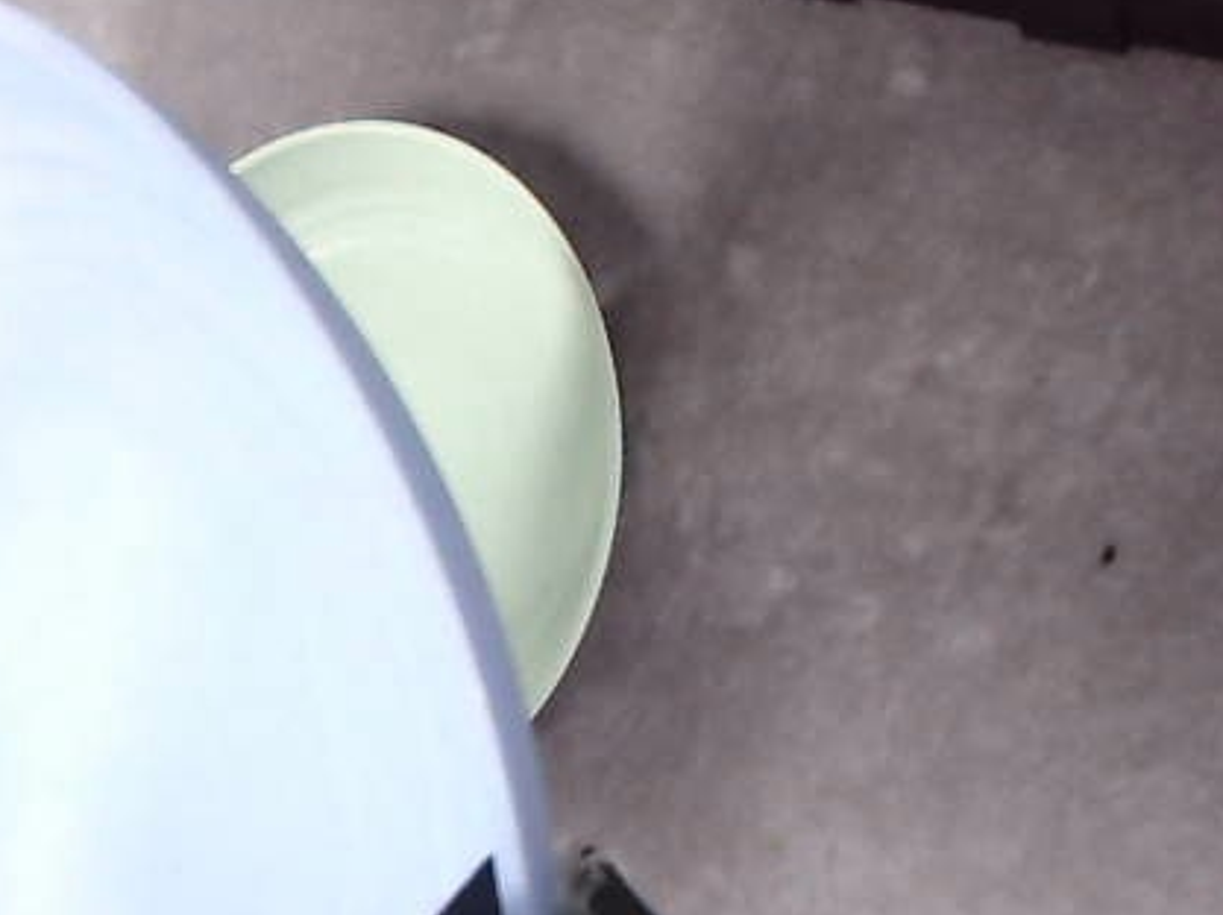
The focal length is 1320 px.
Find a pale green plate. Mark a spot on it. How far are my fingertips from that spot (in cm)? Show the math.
Where the fingertips would meet: pixel (555, 890), depth ≈ 13.4 cm
Pale green plate: pixel (447, 259), depth ≈ 37.6 cm
Forward = object depth − fingertip depth = 37.6 − 13.4 = 24.2 cm
Right of the fingertips ≈ -3.1 cm
Down from the fingertips ≈ -13.3 cm
Distance = √(forward² + right² + down²) = √(24.2² + (-3.1)² + (-13.3)²) = 27.8 cm
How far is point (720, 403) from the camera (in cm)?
34.1
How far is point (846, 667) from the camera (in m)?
0.32
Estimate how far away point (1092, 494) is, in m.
0.29
